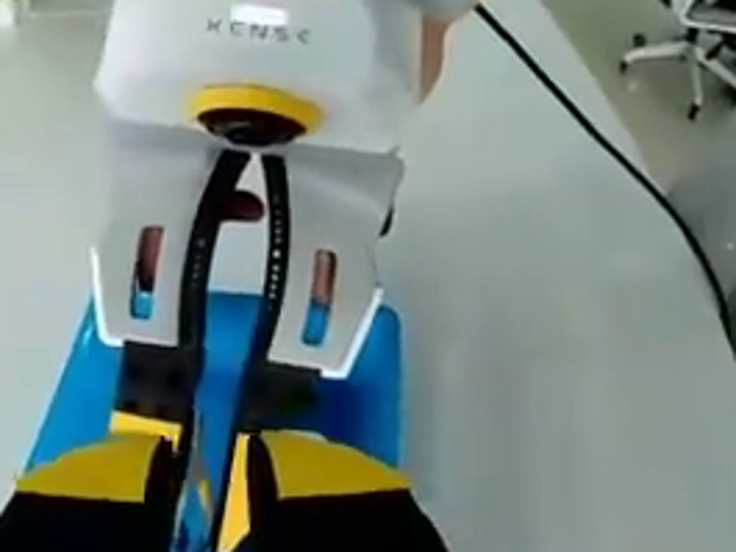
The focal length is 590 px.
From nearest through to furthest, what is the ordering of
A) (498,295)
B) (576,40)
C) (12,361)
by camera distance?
(12,361) → (498,295) → (576,40)

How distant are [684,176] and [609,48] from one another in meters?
2.208

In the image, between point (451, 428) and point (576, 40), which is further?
point (576, 40)

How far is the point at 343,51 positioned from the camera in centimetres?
9.9

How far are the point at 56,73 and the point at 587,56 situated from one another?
87.27 inches

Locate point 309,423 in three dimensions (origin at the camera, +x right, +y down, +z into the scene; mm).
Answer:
(-15, 43, 167)

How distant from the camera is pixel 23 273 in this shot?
28.4cm

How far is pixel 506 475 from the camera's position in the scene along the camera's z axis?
242mm

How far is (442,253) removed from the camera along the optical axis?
32.6cm

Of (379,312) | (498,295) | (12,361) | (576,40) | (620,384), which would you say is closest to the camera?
(379,312)

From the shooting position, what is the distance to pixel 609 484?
0.788 feet

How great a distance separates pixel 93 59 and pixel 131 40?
426 mm

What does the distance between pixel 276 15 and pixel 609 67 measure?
7.788 ft

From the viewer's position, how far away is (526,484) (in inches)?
9.45

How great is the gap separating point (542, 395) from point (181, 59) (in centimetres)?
23.2

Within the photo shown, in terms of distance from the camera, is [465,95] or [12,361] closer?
[12,361]

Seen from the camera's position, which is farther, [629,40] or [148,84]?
[629,40]

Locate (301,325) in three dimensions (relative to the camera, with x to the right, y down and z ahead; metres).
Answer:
(-0.018, 0.014, 0.164)

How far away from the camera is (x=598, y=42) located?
2262 millimetres

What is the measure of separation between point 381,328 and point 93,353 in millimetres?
111

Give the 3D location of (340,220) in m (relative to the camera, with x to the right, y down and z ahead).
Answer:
(-0.008, -0.016, 0.164)

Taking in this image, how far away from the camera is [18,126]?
0.375 m

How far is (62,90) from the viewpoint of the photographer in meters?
0.410
